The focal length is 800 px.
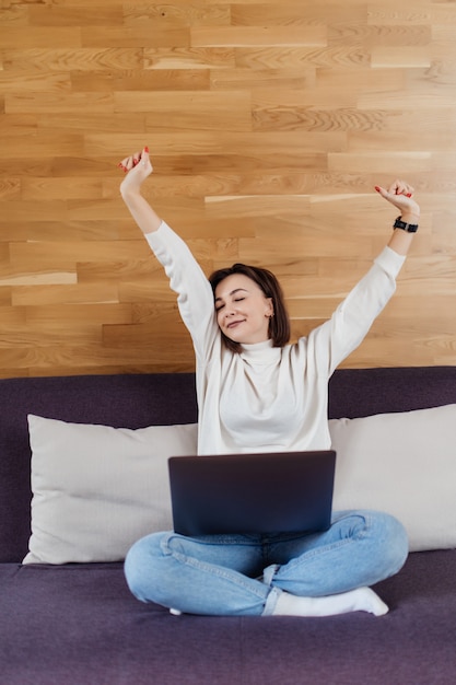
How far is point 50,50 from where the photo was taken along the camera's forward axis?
2.63 m

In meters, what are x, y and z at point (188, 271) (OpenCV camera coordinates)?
(-0.11, -0.19, 2.13)

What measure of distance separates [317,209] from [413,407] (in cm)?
75

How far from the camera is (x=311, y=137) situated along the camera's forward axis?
2688 mm

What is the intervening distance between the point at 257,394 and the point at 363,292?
0.41 meters

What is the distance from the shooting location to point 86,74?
2643mm

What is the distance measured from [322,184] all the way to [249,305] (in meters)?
0.68

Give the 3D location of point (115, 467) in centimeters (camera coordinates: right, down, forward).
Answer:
(-31, 35, 222)

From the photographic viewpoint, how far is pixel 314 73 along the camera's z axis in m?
2.68

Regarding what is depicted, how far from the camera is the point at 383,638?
5.57 feet

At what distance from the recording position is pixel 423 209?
2.72 meters

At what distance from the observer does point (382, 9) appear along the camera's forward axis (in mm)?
2670

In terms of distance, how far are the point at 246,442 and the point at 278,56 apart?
52.6 inches

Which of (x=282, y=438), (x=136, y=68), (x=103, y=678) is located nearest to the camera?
(x=103, y=678)

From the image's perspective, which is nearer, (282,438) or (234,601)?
(234,601)

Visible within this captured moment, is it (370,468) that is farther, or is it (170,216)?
(170,216)

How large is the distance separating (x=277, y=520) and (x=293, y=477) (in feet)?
0.50

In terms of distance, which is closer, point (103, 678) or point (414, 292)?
point (103, 678)

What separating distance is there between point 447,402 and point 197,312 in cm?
85

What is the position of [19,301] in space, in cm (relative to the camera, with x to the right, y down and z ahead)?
(-71, -14, 269)

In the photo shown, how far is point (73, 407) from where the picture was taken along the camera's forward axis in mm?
2412

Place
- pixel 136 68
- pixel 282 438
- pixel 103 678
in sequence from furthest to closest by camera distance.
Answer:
pixel 136 68 → pixel 282 438 → pixel 103 678

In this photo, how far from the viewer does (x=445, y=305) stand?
2754mm
